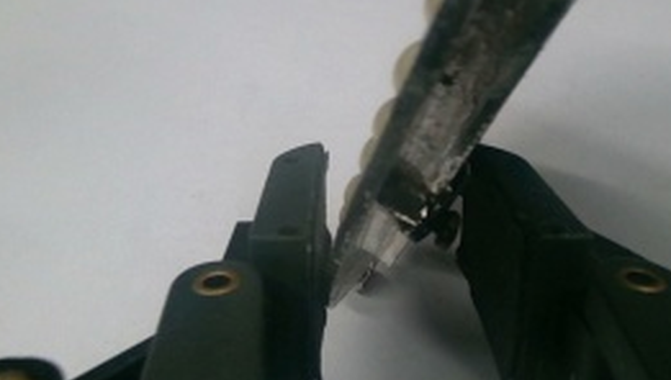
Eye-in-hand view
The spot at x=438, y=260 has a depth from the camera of 6 inches.
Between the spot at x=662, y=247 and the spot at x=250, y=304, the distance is 5 inches.
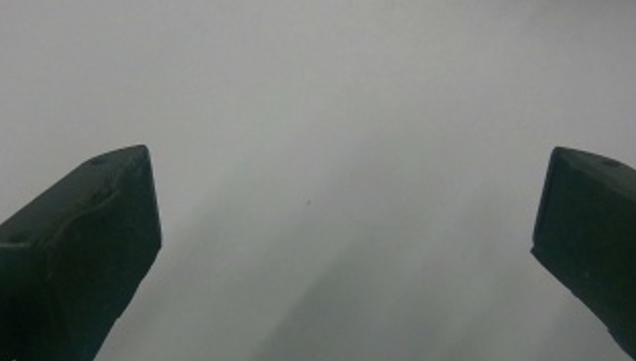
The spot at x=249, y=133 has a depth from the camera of 6 inches.
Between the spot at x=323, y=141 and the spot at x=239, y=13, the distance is 3 inches.
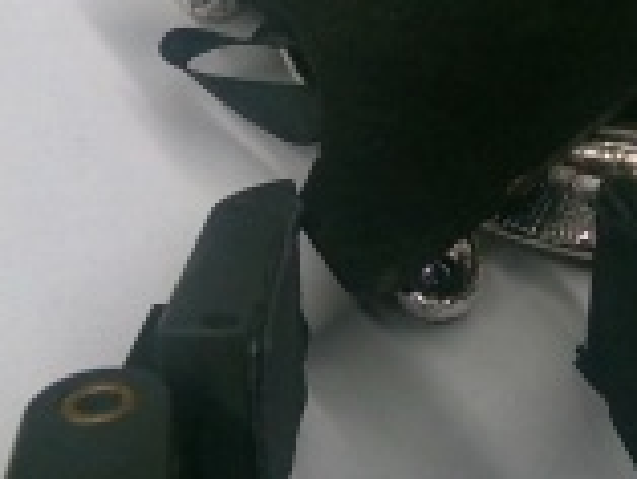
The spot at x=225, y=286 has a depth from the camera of 3 inches.
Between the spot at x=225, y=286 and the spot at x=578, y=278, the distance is 2 inches.
